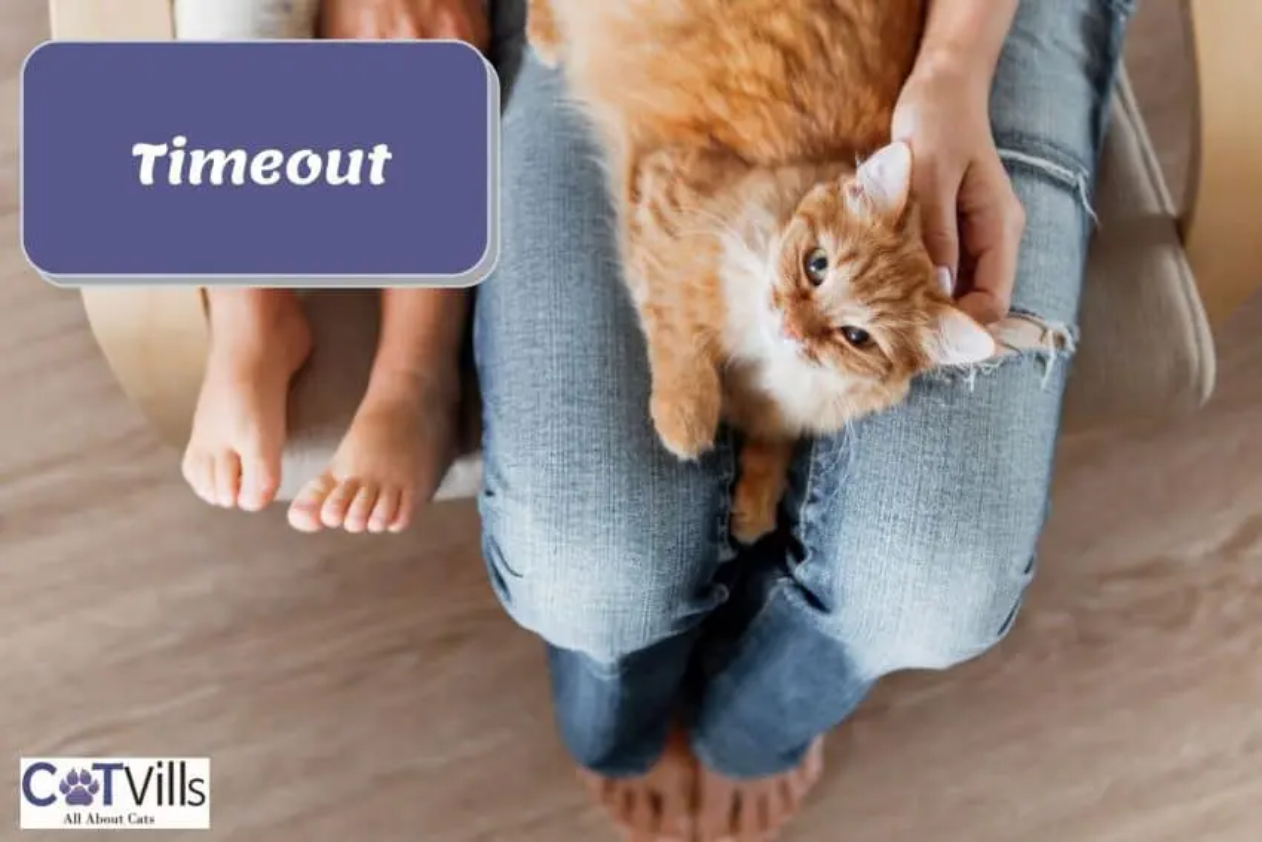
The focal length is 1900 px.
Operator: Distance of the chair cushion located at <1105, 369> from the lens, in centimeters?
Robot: 100.5
